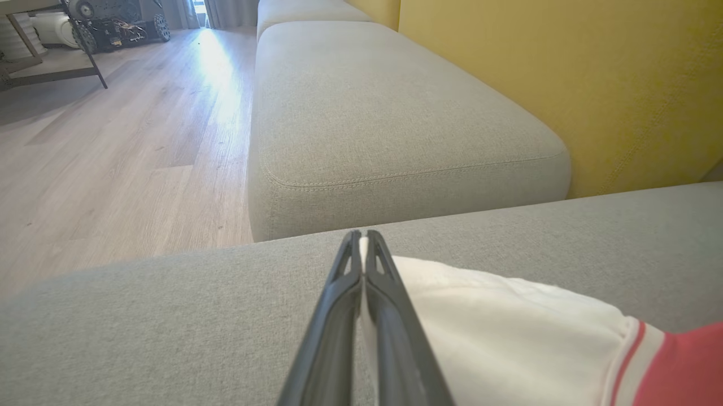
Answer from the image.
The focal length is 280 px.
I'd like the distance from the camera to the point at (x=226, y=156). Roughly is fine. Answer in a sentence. The distance between the lens and the point at (x=226, y=156) is 40 inches.
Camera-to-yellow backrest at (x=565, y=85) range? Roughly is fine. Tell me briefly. The depth of the yellow backrest at (x=565, y=85) is 20 inches.
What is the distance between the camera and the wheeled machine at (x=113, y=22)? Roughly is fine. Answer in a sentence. The distance from the camera to the wheeled machine at (x=113, y=22) is 80 inches.
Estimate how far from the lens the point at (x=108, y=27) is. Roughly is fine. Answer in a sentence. The point at (x=108, y=27) has a depth from the camera of 80 inches.
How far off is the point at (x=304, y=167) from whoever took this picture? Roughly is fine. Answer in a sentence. Along the camera's viewing axis, the point at (x=304, y=167) is 15 inches out.
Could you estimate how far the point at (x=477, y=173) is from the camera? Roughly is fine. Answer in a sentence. The image puts the point at (x=477, y=173) at a depth of 17 inches.
